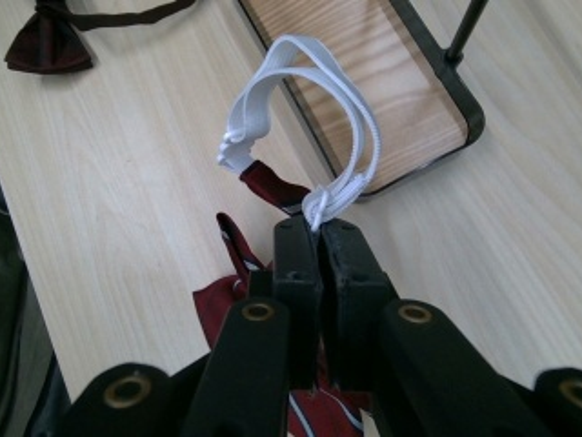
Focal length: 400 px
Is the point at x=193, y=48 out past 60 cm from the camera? no
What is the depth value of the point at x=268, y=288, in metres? around 0.085 m
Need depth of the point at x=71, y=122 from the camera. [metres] around 0.298 m
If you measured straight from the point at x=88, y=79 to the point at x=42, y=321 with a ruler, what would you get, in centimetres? around 22.3 cm
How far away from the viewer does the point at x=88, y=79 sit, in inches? around 11.9 in
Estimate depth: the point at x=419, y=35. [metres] around 0.272 m
